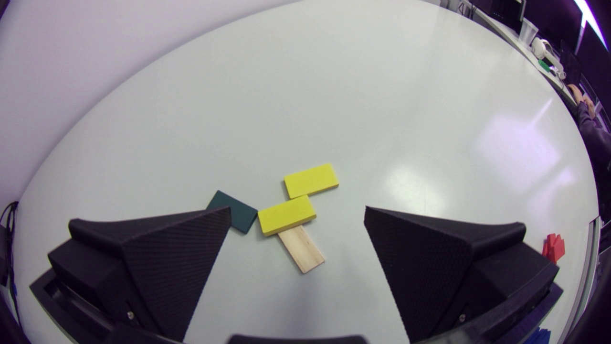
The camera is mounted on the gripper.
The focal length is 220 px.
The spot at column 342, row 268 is 0.0 cm above the table.
